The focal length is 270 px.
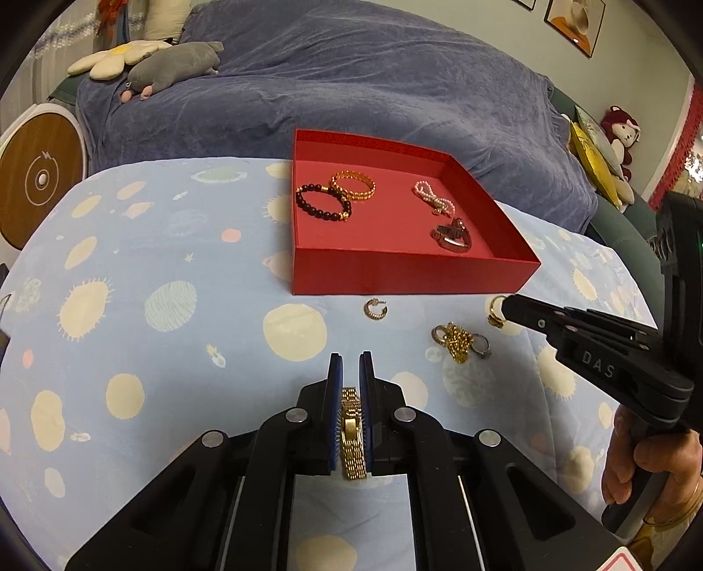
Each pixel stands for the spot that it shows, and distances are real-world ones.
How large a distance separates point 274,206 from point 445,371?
229 millimetres

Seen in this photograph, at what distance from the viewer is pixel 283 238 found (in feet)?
0.799

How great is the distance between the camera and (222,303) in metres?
0.188

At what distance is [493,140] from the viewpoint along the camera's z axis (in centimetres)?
77.8

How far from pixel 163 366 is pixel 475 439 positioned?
183 millimetres

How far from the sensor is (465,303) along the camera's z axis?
24.0 cm

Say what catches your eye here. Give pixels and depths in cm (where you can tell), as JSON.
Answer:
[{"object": "gold watch strap", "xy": [352, 433], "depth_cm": 11.4}, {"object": "gold ring", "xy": [495, 308]}, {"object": "earring", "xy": [376, 308], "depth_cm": 21.5}, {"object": "bead bracelet", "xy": [323, 203]}, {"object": "red box", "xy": [413, 277], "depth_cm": 21.2}, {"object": "spotted cloth", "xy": [176, 264], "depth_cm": 20.0}]

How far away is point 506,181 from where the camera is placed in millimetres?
798

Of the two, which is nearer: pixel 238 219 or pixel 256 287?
pixel 256 287

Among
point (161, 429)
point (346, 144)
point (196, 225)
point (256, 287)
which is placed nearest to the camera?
point (161, 429)

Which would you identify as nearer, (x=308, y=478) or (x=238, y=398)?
(x=308, y=478)

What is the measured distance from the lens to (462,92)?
2.954 ft

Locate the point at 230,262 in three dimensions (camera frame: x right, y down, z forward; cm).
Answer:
(-10.5, -2.8, 21.3)

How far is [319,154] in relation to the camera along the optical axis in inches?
13.42

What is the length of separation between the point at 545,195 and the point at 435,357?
103.9 centimetres

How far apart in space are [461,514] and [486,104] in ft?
4.648

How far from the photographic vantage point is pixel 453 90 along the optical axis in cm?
89.0

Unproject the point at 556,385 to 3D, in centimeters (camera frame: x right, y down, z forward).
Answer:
(19.8, 8.8, 20.1)
